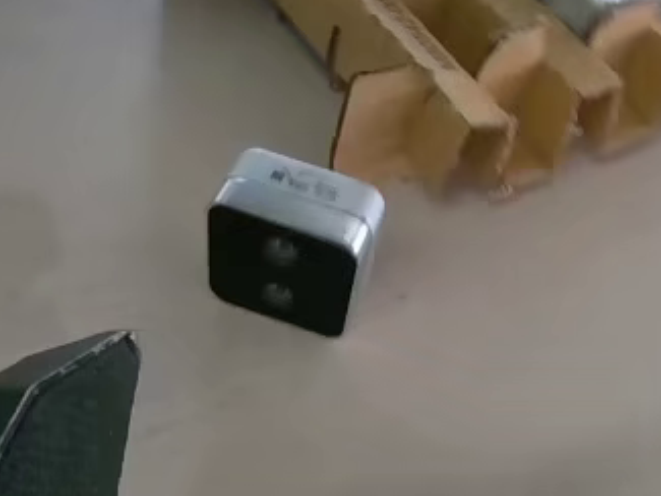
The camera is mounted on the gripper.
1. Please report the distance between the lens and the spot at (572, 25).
27.1 cm
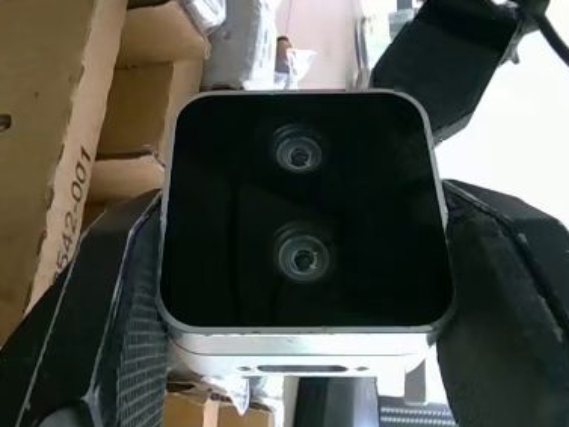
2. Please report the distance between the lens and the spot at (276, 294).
8.4 cm
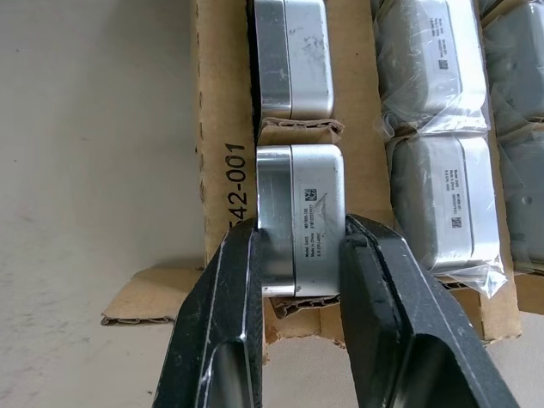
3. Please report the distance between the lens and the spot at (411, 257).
7.2 cm
